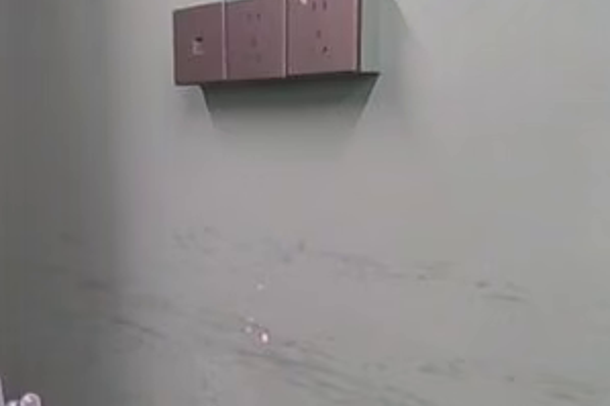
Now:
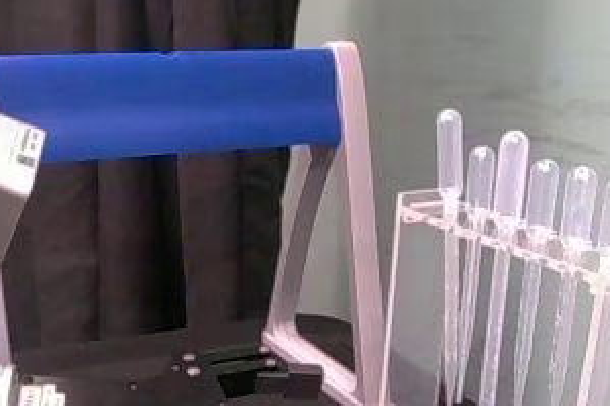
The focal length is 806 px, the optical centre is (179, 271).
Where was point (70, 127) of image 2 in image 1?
out of view
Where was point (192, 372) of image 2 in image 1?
out of view
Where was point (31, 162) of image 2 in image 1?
out of view
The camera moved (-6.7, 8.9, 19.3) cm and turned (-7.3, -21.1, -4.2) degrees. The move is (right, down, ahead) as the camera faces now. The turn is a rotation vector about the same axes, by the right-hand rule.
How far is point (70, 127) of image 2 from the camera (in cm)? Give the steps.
Same point in image 1: out of view, so can't triangulate
Depth by eye ~ 50.9 cm
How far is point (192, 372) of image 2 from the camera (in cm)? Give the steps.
Same point in image 1: out of view, so can't triangulate
Depth by eye ~ 38.7 cm
